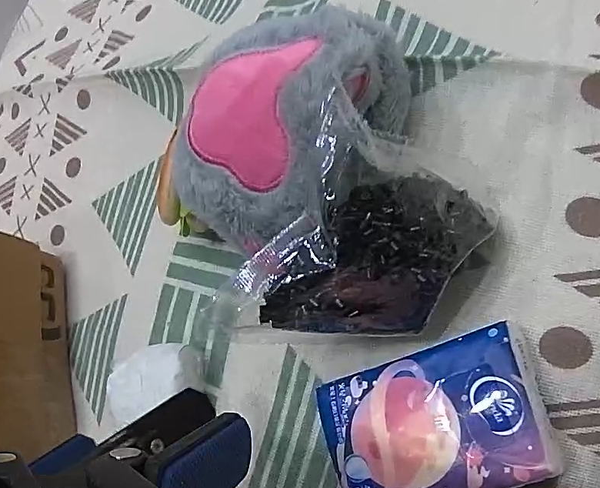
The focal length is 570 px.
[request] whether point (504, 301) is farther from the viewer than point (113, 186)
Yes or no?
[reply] No.
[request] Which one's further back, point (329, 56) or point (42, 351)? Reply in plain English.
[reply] From the camera's viewpoint, the farther of point (329, 56) and point (42, 351) is point (42, 351).
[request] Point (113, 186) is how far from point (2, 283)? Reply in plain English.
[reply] Point (2, 283) and point (113, 186) sit about 89 millimeters from each other.
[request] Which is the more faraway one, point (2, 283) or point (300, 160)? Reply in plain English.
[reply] Comparing how far point (2, 283) and point (300, 160) are from the camera, the farther is point (2, 283).
